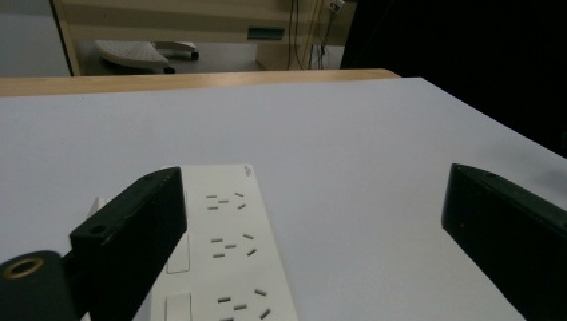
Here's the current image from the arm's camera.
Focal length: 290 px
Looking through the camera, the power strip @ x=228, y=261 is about 199 mm away.
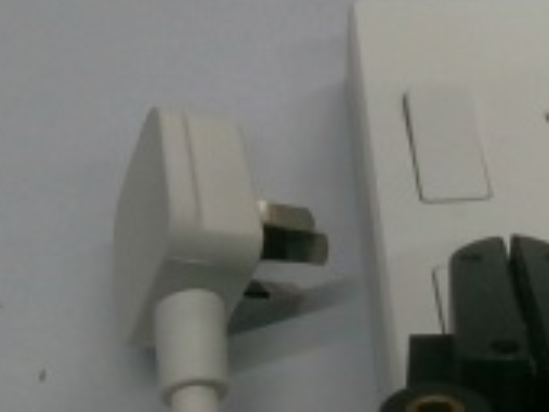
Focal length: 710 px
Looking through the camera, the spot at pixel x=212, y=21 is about 208 mm away.
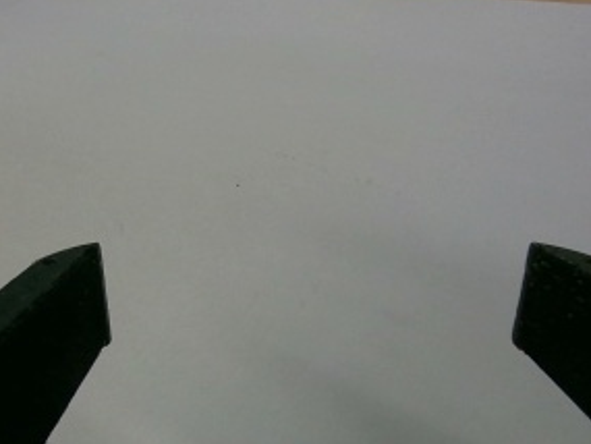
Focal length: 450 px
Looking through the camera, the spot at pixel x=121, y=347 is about 165 mm away.
